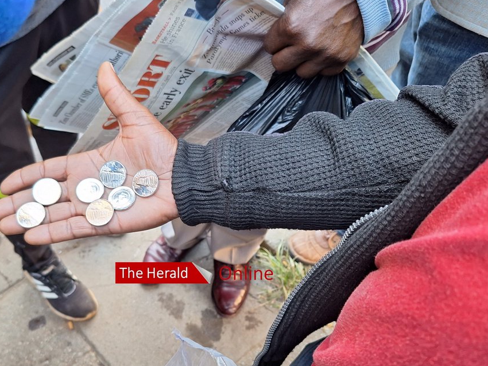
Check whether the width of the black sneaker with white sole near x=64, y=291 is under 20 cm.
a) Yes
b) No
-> a) Yes
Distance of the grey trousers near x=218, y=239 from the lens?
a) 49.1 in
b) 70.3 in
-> a) 49.1 in
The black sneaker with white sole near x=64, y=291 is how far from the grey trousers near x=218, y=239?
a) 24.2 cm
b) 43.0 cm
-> b) 43.0 cm
